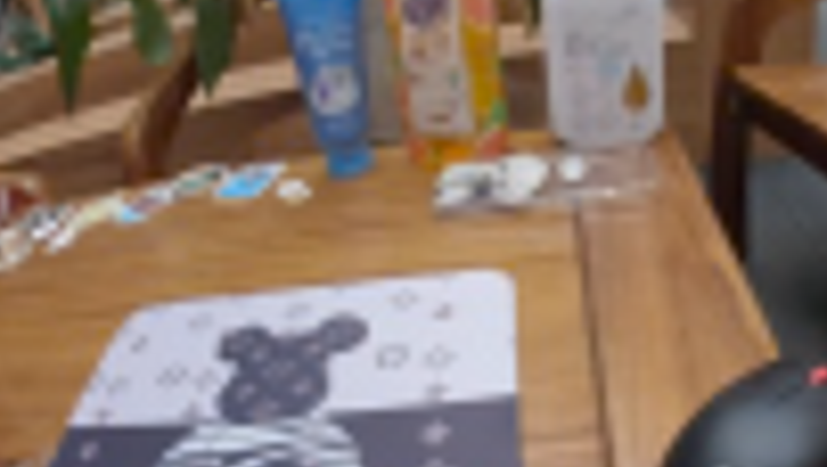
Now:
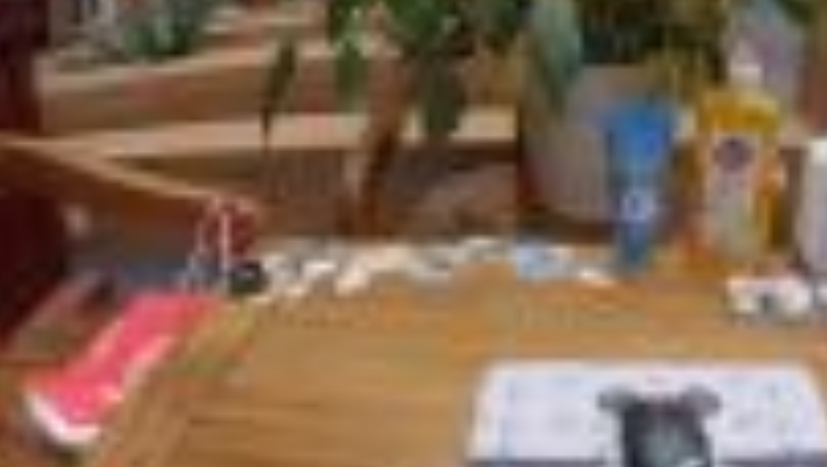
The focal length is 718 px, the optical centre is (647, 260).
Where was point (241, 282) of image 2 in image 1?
out of view
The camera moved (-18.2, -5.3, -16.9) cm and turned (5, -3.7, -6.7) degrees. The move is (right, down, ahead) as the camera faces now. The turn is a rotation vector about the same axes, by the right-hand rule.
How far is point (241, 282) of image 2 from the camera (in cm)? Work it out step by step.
Match in image 1: out of view, so can't triangulate
Depth by eye ≈ 62.1 cm
